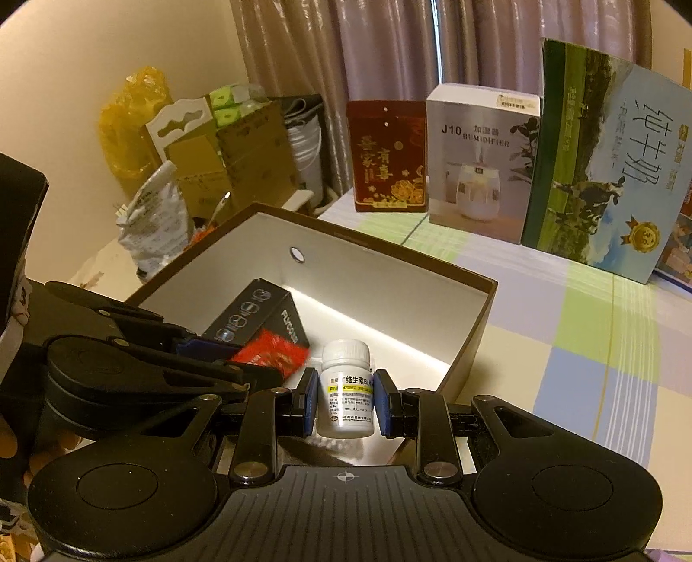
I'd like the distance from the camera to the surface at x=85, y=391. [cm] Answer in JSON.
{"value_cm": 7.0}
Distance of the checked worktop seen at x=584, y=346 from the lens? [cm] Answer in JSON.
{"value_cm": 26.6}
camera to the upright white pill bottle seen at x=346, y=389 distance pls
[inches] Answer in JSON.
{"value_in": 5.1}
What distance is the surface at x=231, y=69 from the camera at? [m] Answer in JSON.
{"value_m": 1.337}
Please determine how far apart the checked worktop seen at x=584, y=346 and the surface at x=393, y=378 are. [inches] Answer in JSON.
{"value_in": 8.1}
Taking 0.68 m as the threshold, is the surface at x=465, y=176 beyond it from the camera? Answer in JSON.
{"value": false}
